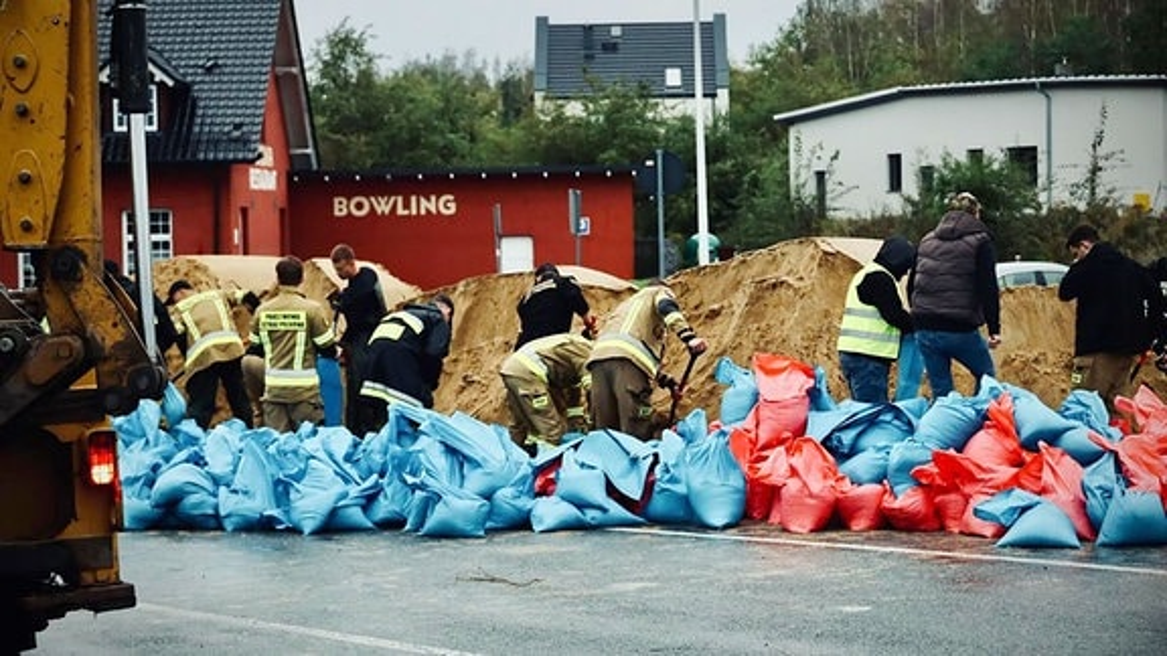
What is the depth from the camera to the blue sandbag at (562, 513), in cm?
1421.1
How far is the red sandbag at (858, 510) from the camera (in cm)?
1376.6
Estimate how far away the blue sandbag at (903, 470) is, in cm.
1390.6
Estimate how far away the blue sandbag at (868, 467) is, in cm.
1413.3
